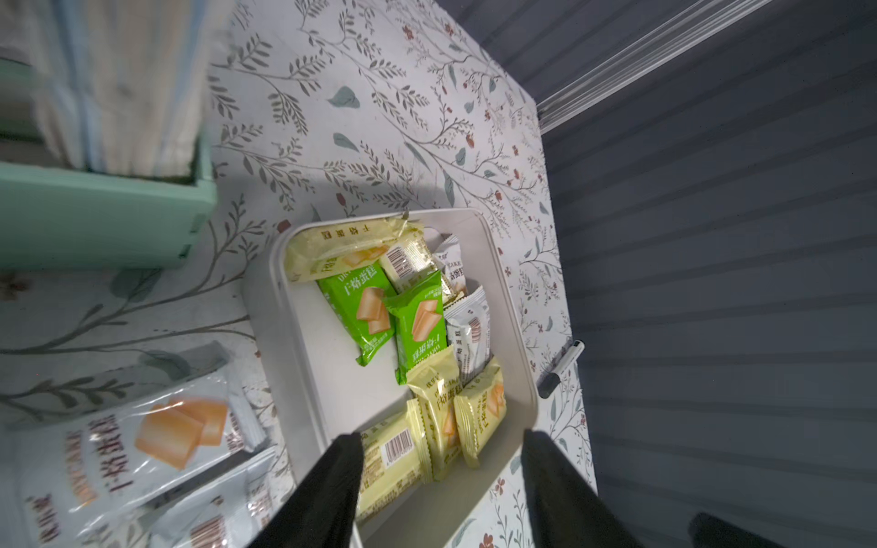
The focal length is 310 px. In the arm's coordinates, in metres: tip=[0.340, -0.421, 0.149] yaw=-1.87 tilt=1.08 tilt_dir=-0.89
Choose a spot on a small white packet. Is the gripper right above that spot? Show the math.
Small white packet: pixel (467, 316)
Where the gripper would land: (315, 428)
Error right in the picture ≈ 0.125 m
Error up in the picture ≈ 0.072 m
Picture right, in the arm's axes = (cos(yaw), sin(yaw)) = (cos(-1.87), sin(-1.87)) = (-0.295, -0.956)
Picture up, in the arm's axes = (-sin(yaw), cos(yaw)) = (0.956, -0.295)
Move = error right × picture right + error up × picture up = 0.125 × (-0.295, -0.956) + 0.072 × (0.956, -0.295) = (0.032, -0.141) m
Goal = tip + move = (0.340, -0.421) + (0.032, -0.141) = (0.372, -0.562) m
Distance to move = √(0.032² + (-0.141)²) = 0.145 m
Lined up (within 0.02 m)? 0.145 ≥ 0.02, so no
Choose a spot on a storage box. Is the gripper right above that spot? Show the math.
Storage box: pixel (333, 396)
Where the gripper would land: (315, 428)
Error right in the picture ≈ 0.032 m
Error up in the picture ≈ 0.013 m
Picture right, in the arm's axes = (cos(yaw), sin(yaw)) = (cos(-1.87), sin(-1.87)) = (-0.295, -0.956)
Picture up, in the arm's axes = (-sin(yaw), cos(yaw)) = (0.956, -0.295)
Move = error right × picture right + error up × picture up = 0.032 × (-0.295, -0.956) + 0.013 × (0.956, -0.295) = (0.003, -0.034) m
Goal = tip + move = (0.340, -0.421) + (0.003, -0.034) = (0.343, -0.455) m
Distance to move = √(0.003² + (-0.034)²) = 0.034 m
Lined up (within 0.02 m)? 0.034 ≥ 0.02, so no
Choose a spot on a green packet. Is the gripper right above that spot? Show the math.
Green packet: pixel (415, 309)
Where the gripper would land: (315, 428)
Error right in the picture ≈ 0.065 m
Error up in the picture ≈ 0.067 m
Picture right, in the arm's axes = (cos(yaw), sin(yaw)) = (cos(-1.87), sin(-1.87)) = (-0.295, -0.956)
Picture up, in the arm's axes = (-sin(yaw), cos(yaw)) = (0.956, -0.295)
Move = error right × picture right + error up × picture up = 0.065 × (-0.295, -0.956) + 0.067 × (0.956, -0.295) = (0.045, -0.082) m
Goal = tip + move = (0.340, -0.421) + (0.045, -0.082) = (0.385, -0.503) m
Distance to move = √(0.045² + (-0.082)²) = 0.094 m
Lined up (within 0.02 m)? 0.094 ≥ 0.02, so no
